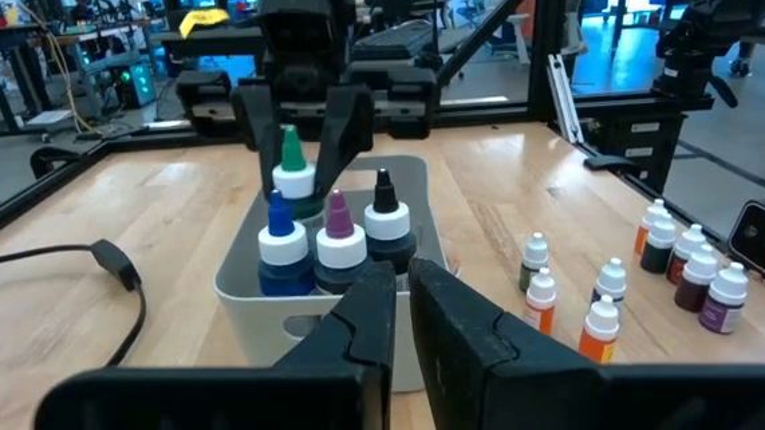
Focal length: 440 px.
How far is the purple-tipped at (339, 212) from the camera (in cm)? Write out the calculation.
True size ~ 2.7 cm
Opposite edges: (339, 190), (339, 239)
Apparent size = 239 - 190 = 49 px
Distance = focal length * true size / apparent size = 440 * 2.7 / 49 = 24.2 cm
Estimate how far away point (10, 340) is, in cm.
32.9
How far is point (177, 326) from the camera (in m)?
0.33
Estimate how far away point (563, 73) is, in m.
0.66
